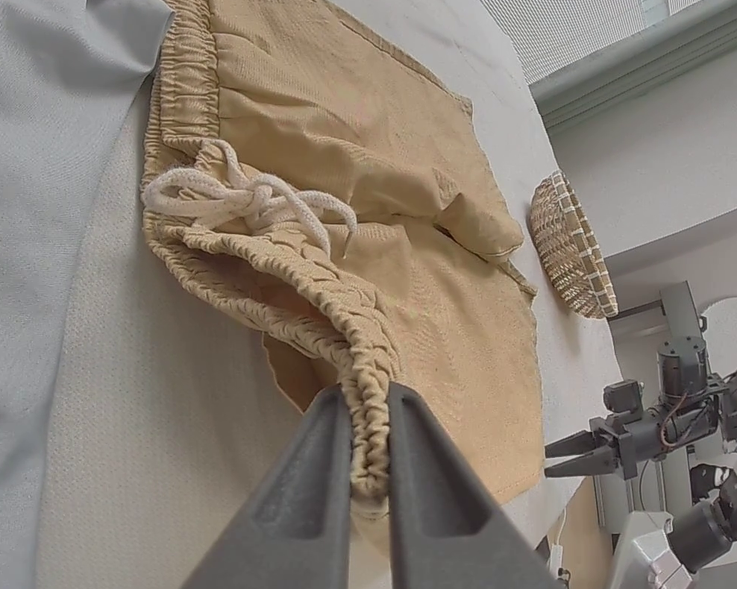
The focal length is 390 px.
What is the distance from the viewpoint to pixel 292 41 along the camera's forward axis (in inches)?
8.74

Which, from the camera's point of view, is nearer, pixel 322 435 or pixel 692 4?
pixel 322 435

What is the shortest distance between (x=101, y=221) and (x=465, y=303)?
0.308m

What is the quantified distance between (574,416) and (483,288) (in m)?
0.335

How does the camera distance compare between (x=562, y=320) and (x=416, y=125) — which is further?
(x=562, y=320)

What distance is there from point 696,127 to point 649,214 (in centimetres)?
51.2

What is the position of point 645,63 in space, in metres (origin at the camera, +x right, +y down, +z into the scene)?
(1.364, -1.016, 1.382)

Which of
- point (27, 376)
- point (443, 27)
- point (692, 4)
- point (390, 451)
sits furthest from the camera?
point (692, 4)

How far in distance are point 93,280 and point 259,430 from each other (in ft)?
0.333

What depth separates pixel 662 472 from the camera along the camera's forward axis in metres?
1.835

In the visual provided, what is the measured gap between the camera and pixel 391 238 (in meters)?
0.285

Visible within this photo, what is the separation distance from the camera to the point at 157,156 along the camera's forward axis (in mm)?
156

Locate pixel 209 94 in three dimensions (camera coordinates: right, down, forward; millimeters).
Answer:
(-79, -94, 162)

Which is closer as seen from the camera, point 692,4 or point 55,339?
point 55,339

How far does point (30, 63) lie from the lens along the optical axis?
0.099m

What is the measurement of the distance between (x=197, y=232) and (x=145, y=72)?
90mm

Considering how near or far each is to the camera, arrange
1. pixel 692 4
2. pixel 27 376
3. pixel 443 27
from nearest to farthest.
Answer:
pixel 27 376 → pixel 443 27 → pixel 692 4

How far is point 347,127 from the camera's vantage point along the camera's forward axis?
0.693ft

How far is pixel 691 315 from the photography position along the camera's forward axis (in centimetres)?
176.1

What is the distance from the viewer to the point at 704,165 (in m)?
1.466

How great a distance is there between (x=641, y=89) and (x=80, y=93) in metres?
2.305

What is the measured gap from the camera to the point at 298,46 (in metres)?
0.225

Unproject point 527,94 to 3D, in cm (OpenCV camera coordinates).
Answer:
(56.3, -66.2, 115.0)
